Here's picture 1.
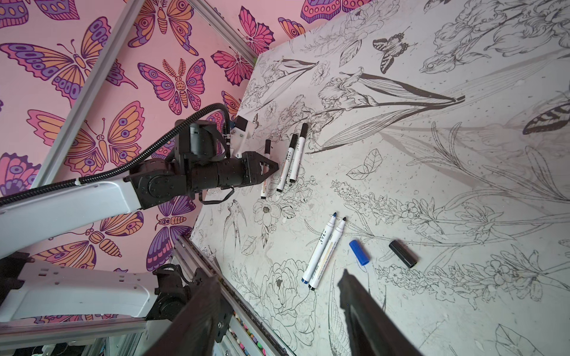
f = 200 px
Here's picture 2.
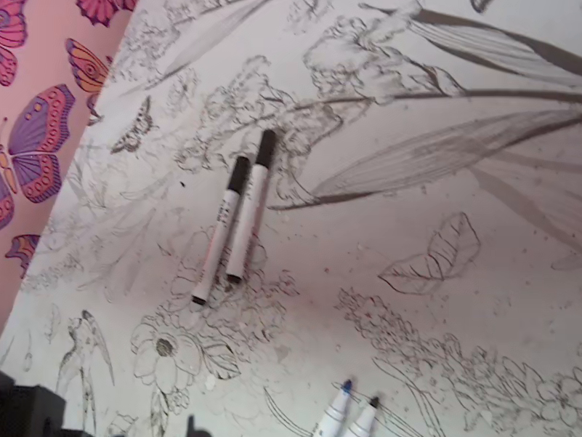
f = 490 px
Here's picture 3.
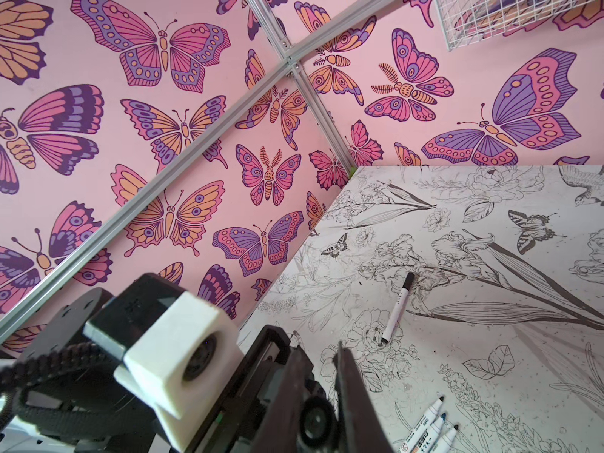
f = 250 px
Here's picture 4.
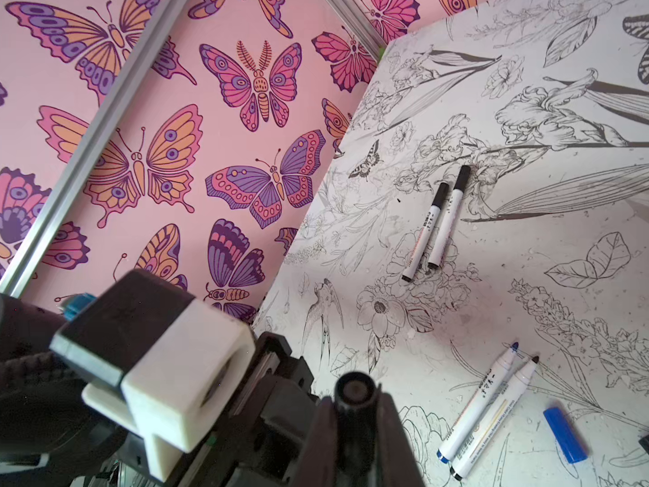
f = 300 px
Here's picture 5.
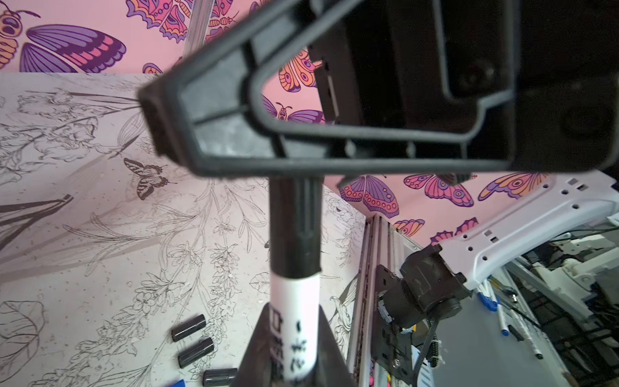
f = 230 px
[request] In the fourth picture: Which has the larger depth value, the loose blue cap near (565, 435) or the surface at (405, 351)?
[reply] The surface at (405, 351) lies farther out.
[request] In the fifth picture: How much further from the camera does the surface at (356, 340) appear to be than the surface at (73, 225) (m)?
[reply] 0.119 m, approximately.
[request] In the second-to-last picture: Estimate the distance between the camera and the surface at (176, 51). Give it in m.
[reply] About 0.587 m.
